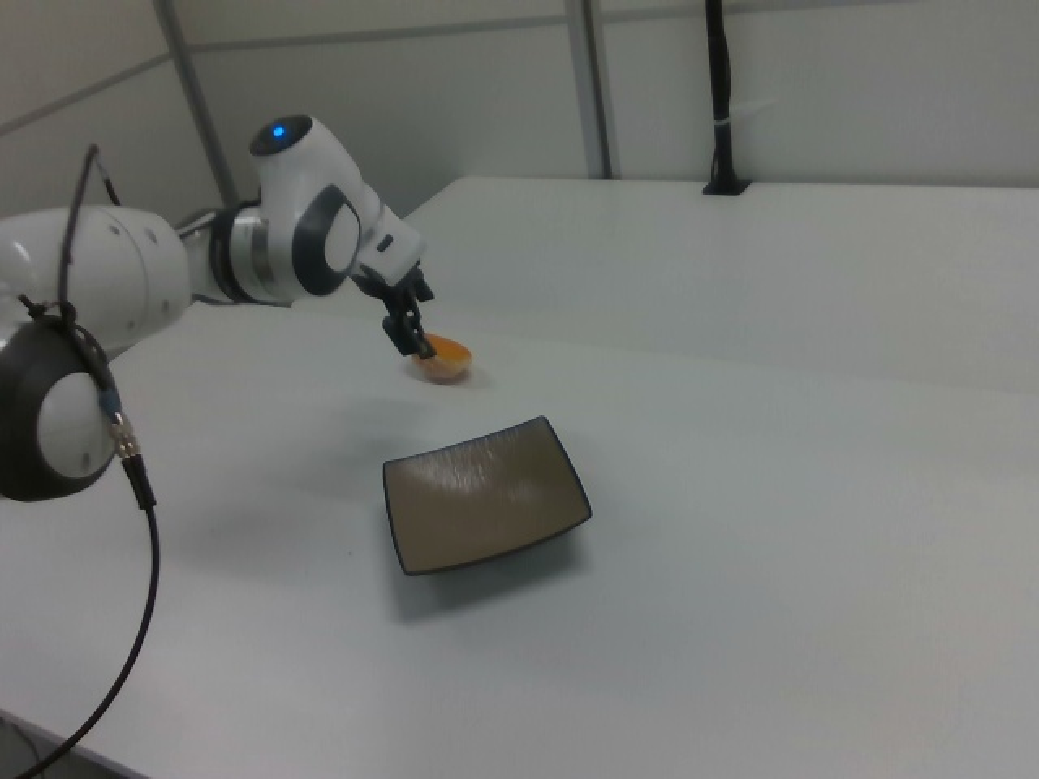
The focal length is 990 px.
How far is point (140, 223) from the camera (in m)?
0.761
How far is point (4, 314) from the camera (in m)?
0.664
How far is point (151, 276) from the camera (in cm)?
74.9
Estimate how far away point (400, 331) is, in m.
1.148
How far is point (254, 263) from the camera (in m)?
0.968
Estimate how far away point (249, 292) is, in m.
0.996
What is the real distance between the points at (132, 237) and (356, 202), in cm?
32.2
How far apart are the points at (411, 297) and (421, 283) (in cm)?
8.4
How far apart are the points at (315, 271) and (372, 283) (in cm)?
16.2
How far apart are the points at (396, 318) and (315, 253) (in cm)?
19.5
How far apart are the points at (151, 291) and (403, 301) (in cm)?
43.4
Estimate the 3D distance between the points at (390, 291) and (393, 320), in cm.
3.4
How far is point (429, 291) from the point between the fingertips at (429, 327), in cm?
4.8
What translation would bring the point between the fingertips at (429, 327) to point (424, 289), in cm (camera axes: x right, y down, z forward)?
-0.7, -4.8, 0.7
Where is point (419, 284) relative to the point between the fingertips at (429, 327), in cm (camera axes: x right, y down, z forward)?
-1.2, -5.4, -0.1
